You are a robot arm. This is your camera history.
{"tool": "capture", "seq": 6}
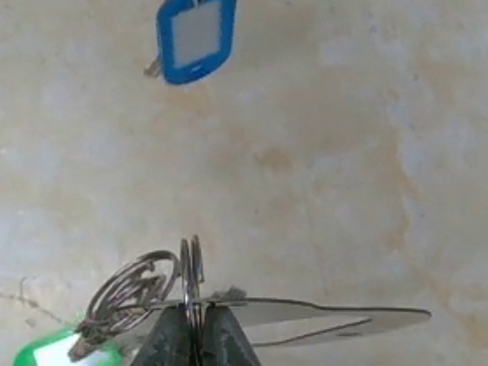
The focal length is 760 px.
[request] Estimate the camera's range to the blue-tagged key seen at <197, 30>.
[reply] About 0.198 meters from the camera.
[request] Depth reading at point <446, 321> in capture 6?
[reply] Depth: 0.314 meters.
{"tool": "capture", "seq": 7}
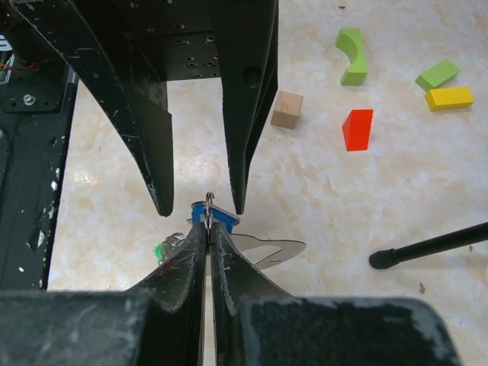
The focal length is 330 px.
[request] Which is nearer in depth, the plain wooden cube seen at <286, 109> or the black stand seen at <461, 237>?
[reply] The black stand is nearer the lens.
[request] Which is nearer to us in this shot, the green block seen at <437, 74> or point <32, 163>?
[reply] That's point <32, 163>.
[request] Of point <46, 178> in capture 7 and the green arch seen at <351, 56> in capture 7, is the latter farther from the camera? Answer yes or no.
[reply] yes
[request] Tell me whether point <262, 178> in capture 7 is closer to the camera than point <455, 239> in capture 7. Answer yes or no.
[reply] no
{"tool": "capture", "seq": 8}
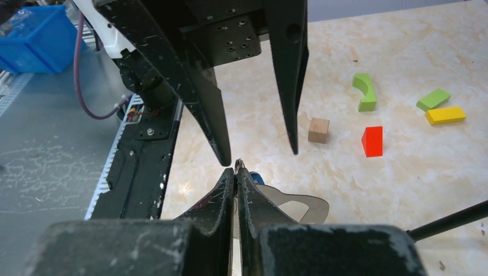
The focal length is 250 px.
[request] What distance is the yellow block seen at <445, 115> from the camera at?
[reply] It's about 0.408 meters away.
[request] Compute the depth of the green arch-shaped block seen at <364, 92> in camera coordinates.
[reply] Somewhere near 0.470 meters.
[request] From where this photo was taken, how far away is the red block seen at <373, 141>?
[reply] Its depth is about 0.394 meters.
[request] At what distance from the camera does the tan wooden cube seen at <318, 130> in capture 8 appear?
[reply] About 0.409 meters from the camera.
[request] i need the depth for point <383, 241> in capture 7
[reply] I'd say 0.363 meters.
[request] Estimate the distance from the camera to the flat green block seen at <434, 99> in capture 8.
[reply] Somewhere near 0.429 meters.
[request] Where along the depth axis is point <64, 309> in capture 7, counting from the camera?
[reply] 0.031 meters.
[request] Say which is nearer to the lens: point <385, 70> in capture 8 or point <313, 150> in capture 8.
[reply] It's point <313, 150> in capture 8.
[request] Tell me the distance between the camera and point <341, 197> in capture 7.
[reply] Approximately 0.380 meters.
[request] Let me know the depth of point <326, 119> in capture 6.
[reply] Roughly 0.332 meters.
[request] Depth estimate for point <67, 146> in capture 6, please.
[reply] 0.328 meters from the camera.
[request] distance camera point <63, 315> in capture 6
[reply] I'd estimate 0.312 meters.
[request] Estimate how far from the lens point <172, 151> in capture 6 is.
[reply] Depth: 0.328 meters.
